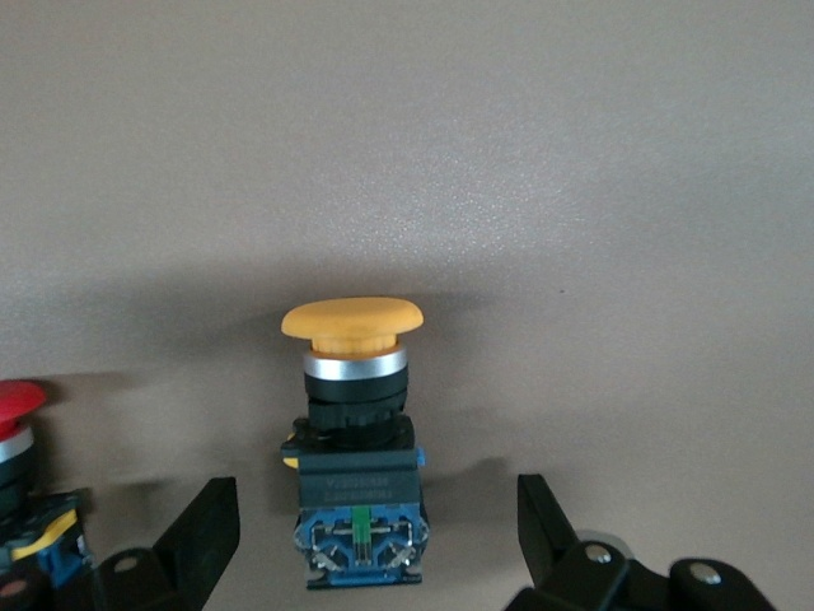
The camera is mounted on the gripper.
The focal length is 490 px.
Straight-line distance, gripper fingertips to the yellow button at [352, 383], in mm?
47
